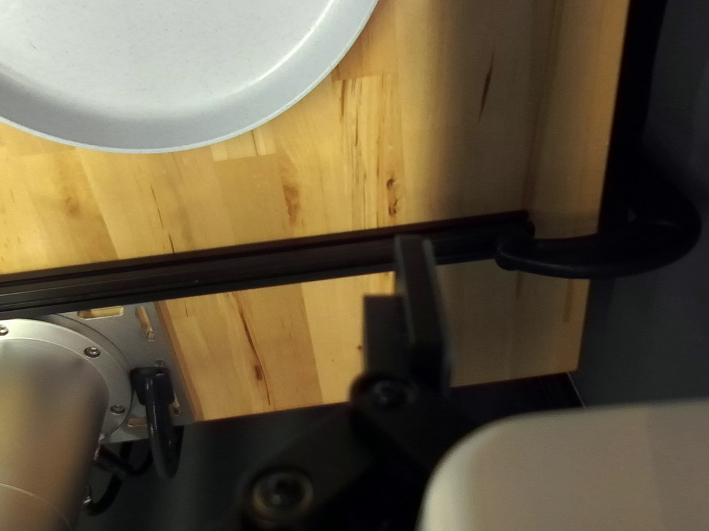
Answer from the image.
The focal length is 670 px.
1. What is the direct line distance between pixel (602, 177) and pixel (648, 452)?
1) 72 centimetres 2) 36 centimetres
2)
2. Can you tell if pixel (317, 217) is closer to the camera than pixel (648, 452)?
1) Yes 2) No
2)
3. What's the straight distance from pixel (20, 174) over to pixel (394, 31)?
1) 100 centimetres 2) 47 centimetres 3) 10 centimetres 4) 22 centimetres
4)
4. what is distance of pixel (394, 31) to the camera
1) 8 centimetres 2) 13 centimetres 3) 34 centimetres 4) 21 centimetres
3)
